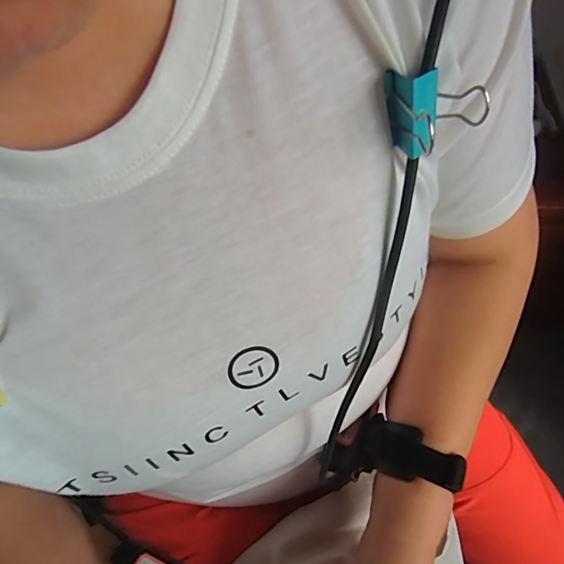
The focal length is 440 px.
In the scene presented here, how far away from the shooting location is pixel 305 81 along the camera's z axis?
0.552 ft

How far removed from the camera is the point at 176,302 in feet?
0.609

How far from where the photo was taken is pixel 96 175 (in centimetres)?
15.8

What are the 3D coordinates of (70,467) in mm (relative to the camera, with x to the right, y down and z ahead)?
(-99, 87, 205)

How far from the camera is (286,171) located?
0.178m

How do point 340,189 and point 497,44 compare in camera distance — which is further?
point 497,44

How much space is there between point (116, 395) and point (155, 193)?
0.299ft

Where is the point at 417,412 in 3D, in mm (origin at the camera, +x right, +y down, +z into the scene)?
(96, 92, 309)

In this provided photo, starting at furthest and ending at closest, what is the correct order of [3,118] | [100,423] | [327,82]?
[100,423]
[327,82]
[3,118]

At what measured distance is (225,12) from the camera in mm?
151

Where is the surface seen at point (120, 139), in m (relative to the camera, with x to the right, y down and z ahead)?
(-0.057, -0.050, 0.154)

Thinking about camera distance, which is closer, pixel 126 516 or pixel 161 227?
pixel 161 227

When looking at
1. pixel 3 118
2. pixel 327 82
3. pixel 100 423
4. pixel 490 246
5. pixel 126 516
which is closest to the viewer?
pixel 3 118

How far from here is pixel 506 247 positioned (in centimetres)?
31.2

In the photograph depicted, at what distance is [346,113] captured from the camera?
180 millimetres

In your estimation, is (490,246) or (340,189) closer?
(340,189)

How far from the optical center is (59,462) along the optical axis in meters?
0.202

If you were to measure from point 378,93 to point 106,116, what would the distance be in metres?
0.108

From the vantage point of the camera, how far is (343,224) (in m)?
0.194

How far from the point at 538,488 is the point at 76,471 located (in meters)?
0.522

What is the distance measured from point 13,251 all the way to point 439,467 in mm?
281

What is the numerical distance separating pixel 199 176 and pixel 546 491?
562 millimetres

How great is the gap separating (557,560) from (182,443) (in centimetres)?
52.1
